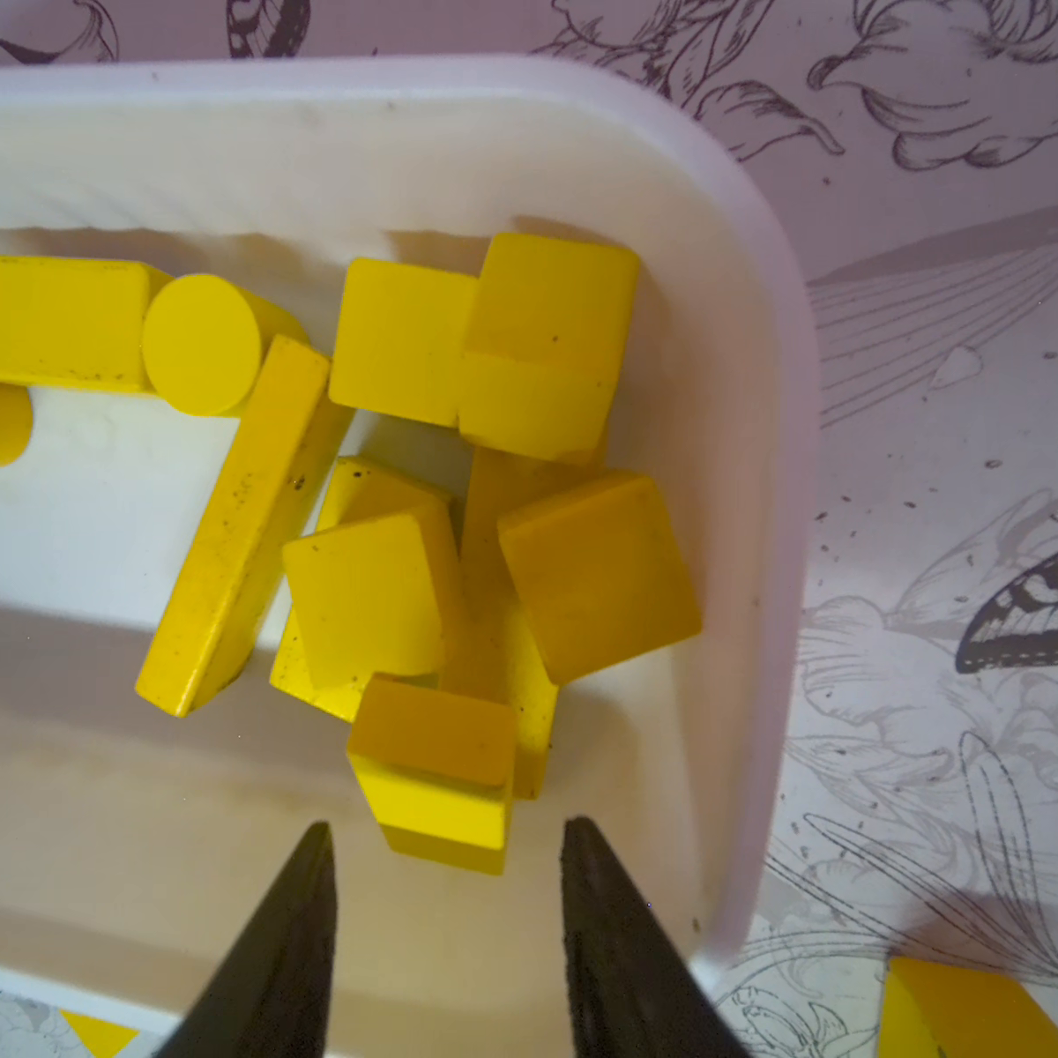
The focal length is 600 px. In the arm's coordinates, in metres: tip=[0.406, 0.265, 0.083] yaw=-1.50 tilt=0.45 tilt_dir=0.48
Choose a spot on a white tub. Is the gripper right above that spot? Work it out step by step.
White tub: at (781, 458)
Where the gripper would land: (464, 816)
Error right in the picture ≈ 0.048 m
Error up in the picture ≈ 0.059 m
Picture right, in the arm's axes = (cos(yaw), sin(yaw)) = (cos(-1.50), sin(-1.50)) = (0.071, -0.997)
Picture up, in the arm's axes = (-sin(yaw), cos(yaw)) = (0.997, 0.071)
Move = error right × picture right + error up × picture up = 0.048 × (0.071, -0.997) + 0.059 × (0.997, 0.071) = (0.062, -0.044) m
New position = tip + move = (0.406, 0.265) + (0.062, -0.044) = (0.468, 0.221) m
Distance to move = √(0.062² + (-0.044)²) = 0.076 m
Lined up (within 0.02 m)? 0.076 ≥ 0.02, so no
